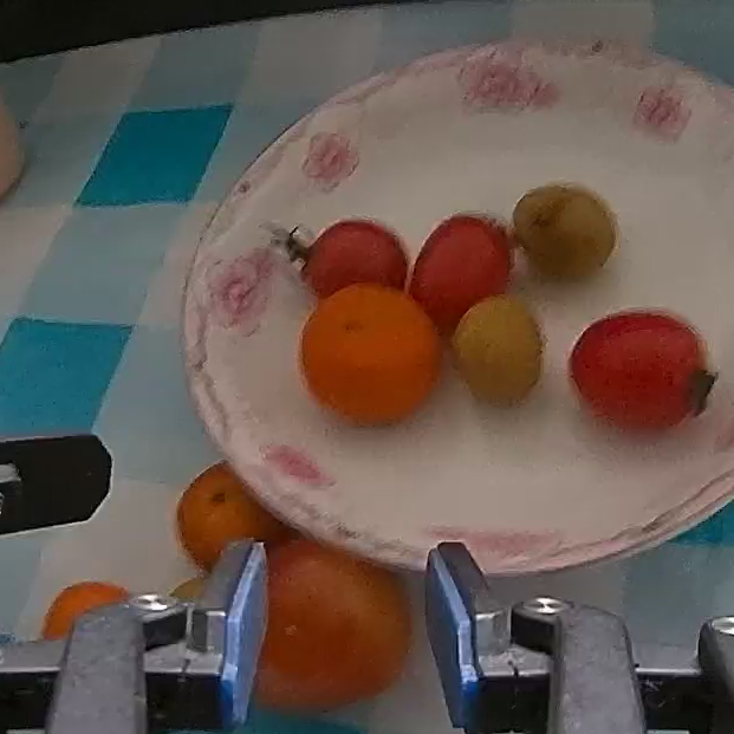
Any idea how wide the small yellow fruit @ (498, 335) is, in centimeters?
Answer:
2.3 cm.
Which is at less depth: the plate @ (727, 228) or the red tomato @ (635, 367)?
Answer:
The red tomato.
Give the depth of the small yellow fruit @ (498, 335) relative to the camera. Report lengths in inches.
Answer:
8.8 in.
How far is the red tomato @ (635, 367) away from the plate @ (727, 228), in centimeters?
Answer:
6.7 cm.
